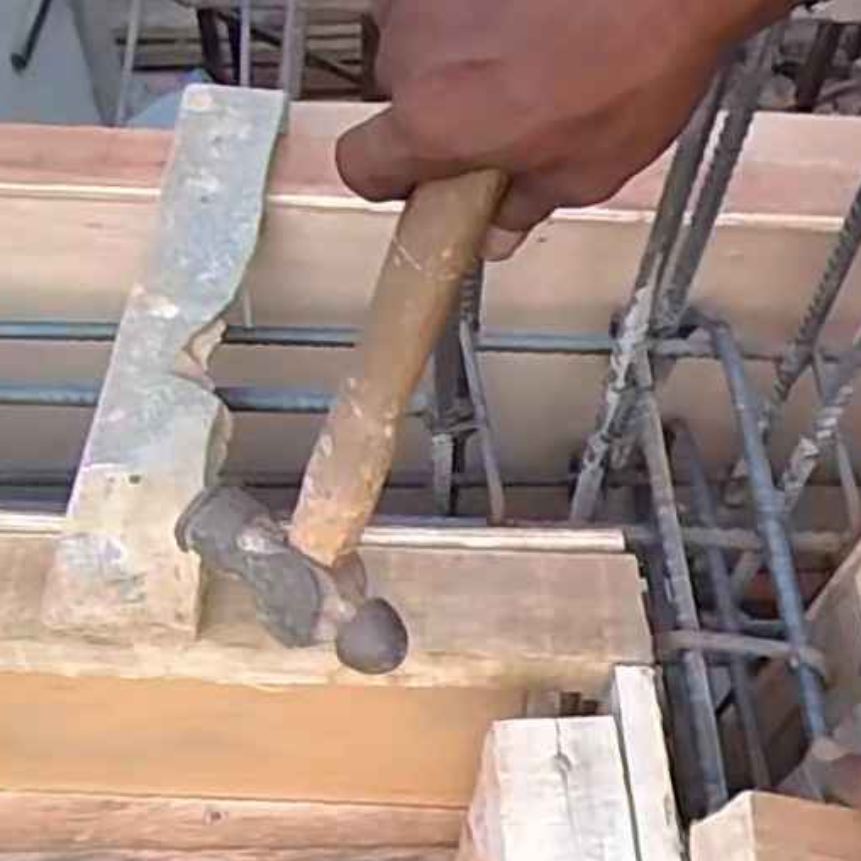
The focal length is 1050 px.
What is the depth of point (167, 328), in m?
0.55
